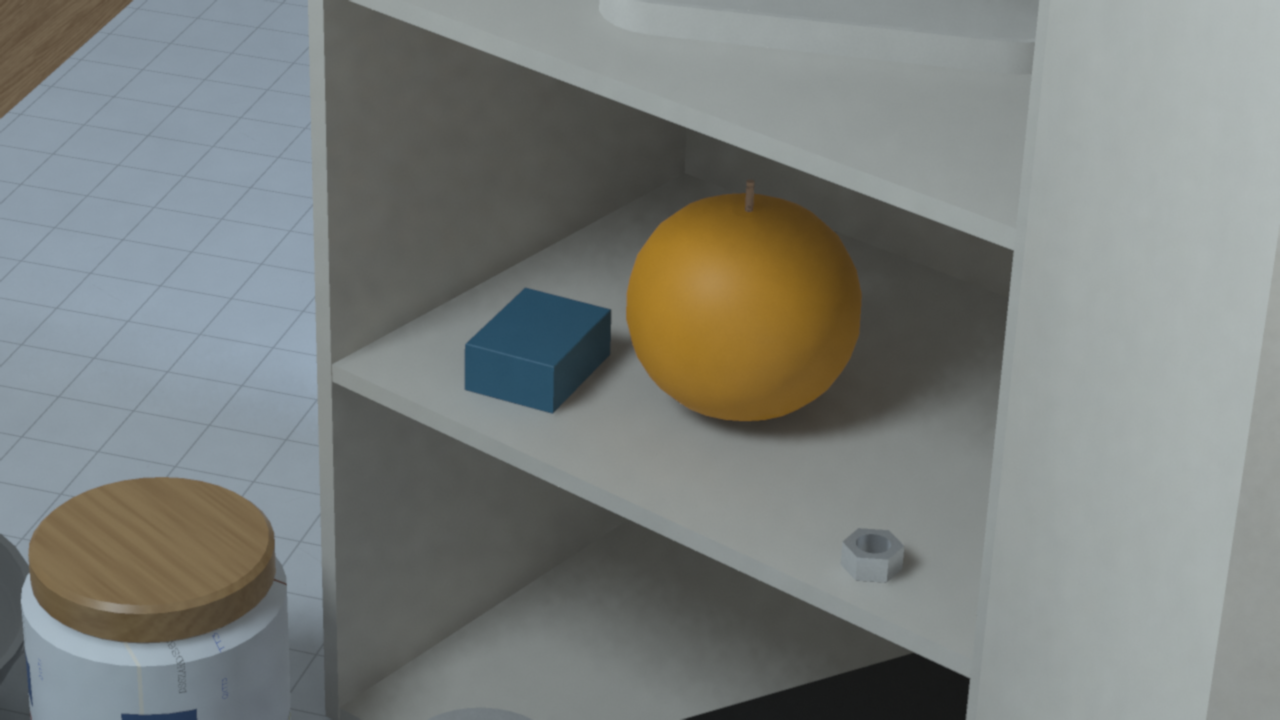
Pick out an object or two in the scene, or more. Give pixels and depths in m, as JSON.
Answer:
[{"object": "block", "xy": [538, 350], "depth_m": 1.017}]

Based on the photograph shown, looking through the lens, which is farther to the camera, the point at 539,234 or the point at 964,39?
the point at 539,234

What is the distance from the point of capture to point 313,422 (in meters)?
1.289

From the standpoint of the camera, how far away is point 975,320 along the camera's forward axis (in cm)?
107.9

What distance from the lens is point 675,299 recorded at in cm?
98.1

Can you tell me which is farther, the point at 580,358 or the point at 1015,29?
the point at 580,358

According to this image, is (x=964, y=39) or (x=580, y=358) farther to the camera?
(x=580, y=358)

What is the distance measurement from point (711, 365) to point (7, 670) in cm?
27.1

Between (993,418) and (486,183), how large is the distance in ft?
0.629

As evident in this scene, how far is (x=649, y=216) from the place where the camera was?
1.139 meters

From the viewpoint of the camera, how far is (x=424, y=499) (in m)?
1.109

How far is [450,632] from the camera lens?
1.150 m

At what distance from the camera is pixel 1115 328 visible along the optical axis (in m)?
0.697

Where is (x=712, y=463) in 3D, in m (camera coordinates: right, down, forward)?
(0.023, 0.033, 0.994)

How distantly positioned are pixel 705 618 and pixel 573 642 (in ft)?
0.169

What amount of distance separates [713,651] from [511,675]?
75mm

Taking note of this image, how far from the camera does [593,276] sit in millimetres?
1098

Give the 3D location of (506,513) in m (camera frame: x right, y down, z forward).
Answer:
(-0.049, 0.056, 1.153)
